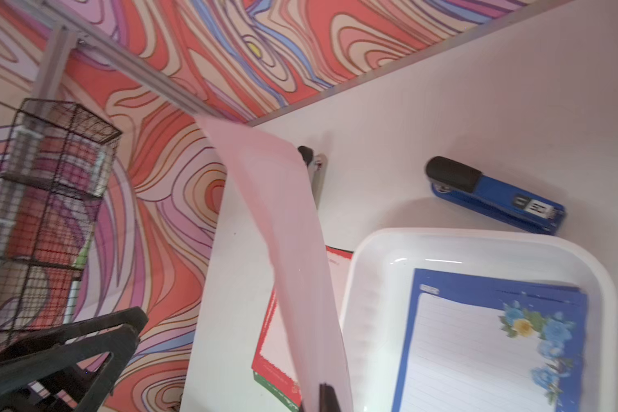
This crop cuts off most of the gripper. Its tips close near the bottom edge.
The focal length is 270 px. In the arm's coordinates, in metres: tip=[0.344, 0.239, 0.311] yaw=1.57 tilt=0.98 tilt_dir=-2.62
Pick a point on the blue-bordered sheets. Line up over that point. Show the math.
Blue-bordered sheets: pixel (485, 373)
Where the gripper would land: (477, 365)
Error right in the picture: about 0.007 m
Error up in the picture: about -0.007 m
Picture right, in the arm's axes = (cos(yaw), sin(yaw)) = (cos(1.57), sin(1.57)) = (0.001, 1.000)
Picture up, in the arm's axes = (-sin(yaw), cos(yaw)) = (-1.000, 0.001)
Move = error right * picture right + error up * picture up = 0.007 * (0.001, 1.000) + (-0.007) * (-1.000, 0.001) = (0.007, 0.007) m
New position = tip + move = (0.344, 0.239) + (0.007, 0.007) = (0.351, 0.246) m
Distance to move = sqrt(0.007^2 + 0.007^2) = 0.010 m
Already lined up (within 0.02 m)? 0.010 < 0.02, so yes
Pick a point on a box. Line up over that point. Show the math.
Box: pixel (600, 298)
Where the gripper would land: (477, 365)
Error right in the picture: about 0.112 m
Error up in the picture: about 0.056 m
Picture right, in the arm's axes = (cos(yaw), sin(yaw)) = (cos(1.57), sin(1.57)) = (0.001, 1.000)
Picture up, in the arm's axes = (-sin(yaw), cos(yaw)) = (-1.000, 0.001)
Move = error right * picture right + error up * picture up = 0.112 * (0.001, 1.000) + 0.056 * (-1.000, 0.001) = (-0.056, 0.112) m
New position = tip + move = (0.344, 0.239) + (-0.056, 0.112) = (0.288, 0.351) m
Distance to move = sqrt((-0.056)^2 + 0.112^2) = 0.125 m
Already lined up (within 0.02 m)? 0.125 >= 0.02, so no
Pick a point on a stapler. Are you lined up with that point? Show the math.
Stapler: pixel (493, 195)
Where the gripper would land: (477, 365)
Error right in the picture: about 0.051 m
Error up in the picture: about 0.173 m
Picture right, in the arm's axes = (cos(yaw), sin(yaw)) = (cos(1.57), sin(1.57)) = (0.001, 1.000)
Picture up, in the arm's axes = (-sin(yaw), cos(yaw)) = (-1.000, 0.001)
Move = error right * picture right + error up * picture up = 0.051 * (0.001, 1.000) + 0.173 * (-1.000, 0.001) = (-0.173, 0.051) m
New position = tip + move = (0.344, 0.239) + (-0.173, 0.051) = (0.171, 0.290) m
Distance to move = sqrt((-0.173)^2 + 0.051^2) = 0.180 m
Lined up (within 0.02 m)? 0.180 >= 0.02, so no
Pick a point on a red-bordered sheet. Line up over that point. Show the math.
Red-bordered sheet: pixel (279, 348)
Where the gripper would land: (477, 365)
Error right in the picture: about -0.331 m
Error up in the picture: about 0.018 m
Picture right, in the arm's axes = (cos(yaw), sin(yaw)) = (cos(1.57), sin(1.57)) = (0.001, 1.000)
Picture up, in the arm's axes = (-sin(yaw), cos(yaw)) = (-1.000, 0.001)
Move = error right * picture right + error up * picture up = -0.331 * (0.001, 1.000) + 0.018 * (-1.000, 0.001) = (-0.018, -0.331) m
New position = tip + move = (0.344, 0.239) + (-0.018, -0.331) = (0.326, -0.092) m
Distance to move = sqrt((-0.018)^2 + (-0.331)^2) = 0.331 m
Already lined up (within 0.02 m)? 0.331 >= 0.02, so no
